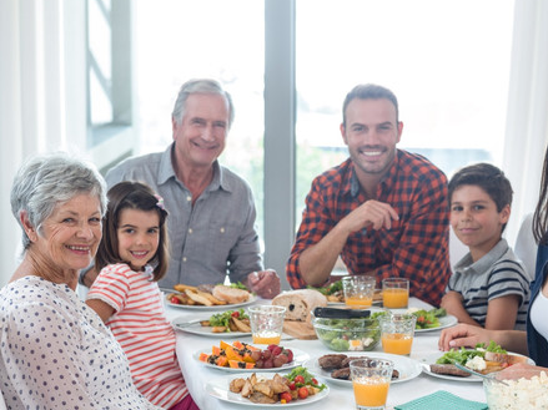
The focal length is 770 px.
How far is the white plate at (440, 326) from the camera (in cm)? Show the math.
Opposite edges: (416, 333), (455, 317)
Actual span ≈ 13.0 cm
Apparent span = √((455 - 416)² + (333 - 317)²) = 42 px
Distance from the camera = focal length · actual span / apparent span = 770 · 13.0 / 42 = 238.3 cm
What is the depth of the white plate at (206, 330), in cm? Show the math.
Opposite edges: (172, 326), (250, 332)
Actual span ≈ 23.3 cm
Apparent span = √((250 - 172)² + (332 - 326)²) = 78 px
Distance from the camera = focal length · actual span / apparent span = 770 · 23.3 / 78 = 230.0 cm
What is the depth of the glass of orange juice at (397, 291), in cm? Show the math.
Opposite edges: (395, 277), (395, 309)
Actual span ≈ 10.4 cm
Apparent span = 309 - 277 = 32 px
Distance from the camera = focal length · actual span / apparent span = 770 · 10.4 / 32 = 250.2 cm
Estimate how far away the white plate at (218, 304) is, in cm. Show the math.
Opposite edges: (164, 299), (258, 300)
Actual span ≈ 31.6 cm
Apparent span = √((258 - 164)² + (300 - 299)²) = 94 px
Distance from the camera = focal length · actual span / apparent span = 770 · 31.6 / 94 = 258.9 cm
